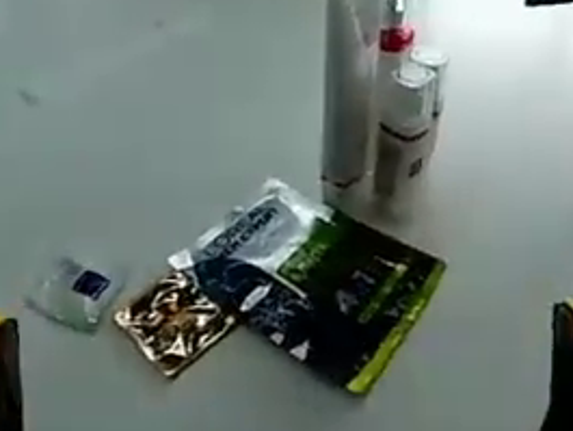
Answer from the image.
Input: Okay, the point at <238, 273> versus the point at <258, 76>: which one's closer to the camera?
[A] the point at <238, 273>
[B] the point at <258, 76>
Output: A
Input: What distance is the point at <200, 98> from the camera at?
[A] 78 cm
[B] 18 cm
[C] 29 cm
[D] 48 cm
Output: D
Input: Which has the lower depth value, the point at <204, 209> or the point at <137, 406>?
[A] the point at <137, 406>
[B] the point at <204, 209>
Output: A
